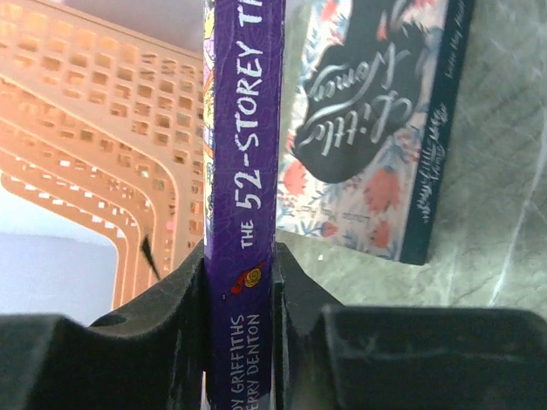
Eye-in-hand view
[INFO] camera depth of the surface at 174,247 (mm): 335
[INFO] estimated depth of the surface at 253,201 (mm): 106
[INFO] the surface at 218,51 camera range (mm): 98
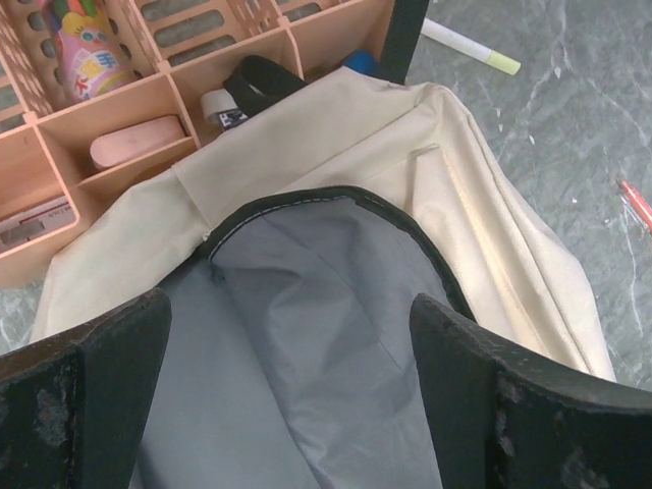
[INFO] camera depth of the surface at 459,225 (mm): 295
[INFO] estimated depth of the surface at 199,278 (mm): 298
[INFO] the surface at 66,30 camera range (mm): 290
